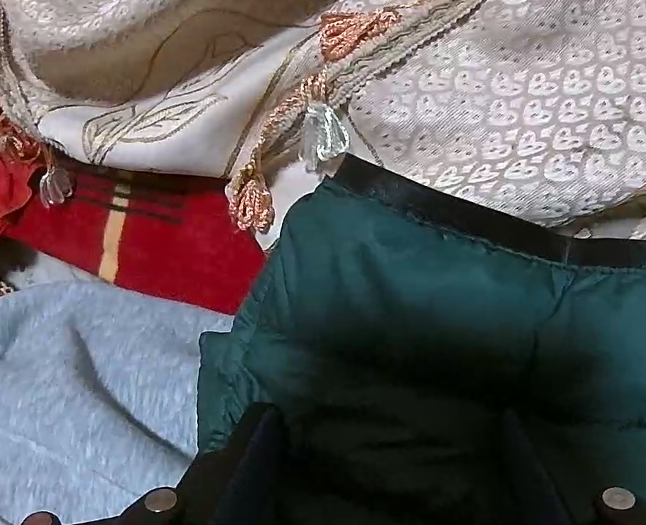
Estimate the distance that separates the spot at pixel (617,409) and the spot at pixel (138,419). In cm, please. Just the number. 17.4
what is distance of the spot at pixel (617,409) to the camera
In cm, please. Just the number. 9.5
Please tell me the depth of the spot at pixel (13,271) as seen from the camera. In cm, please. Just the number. 28.8
